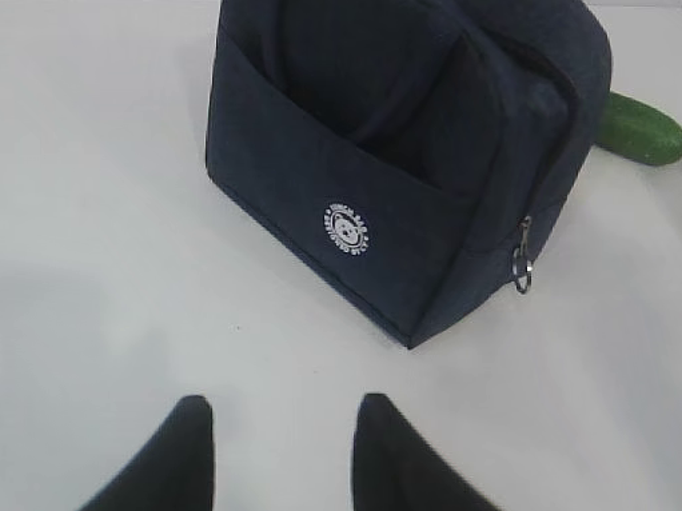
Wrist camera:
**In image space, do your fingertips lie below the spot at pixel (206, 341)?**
yes

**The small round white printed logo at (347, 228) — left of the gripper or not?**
no

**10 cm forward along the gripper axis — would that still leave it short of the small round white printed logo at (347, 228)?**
yes

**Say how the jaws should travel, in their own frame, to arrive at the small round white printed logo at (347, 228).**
right: 4.1 cm; down: 4.2 cm; forward: 26.4 cm

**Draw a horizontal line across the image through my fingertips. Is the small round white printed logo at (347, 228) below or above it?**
above

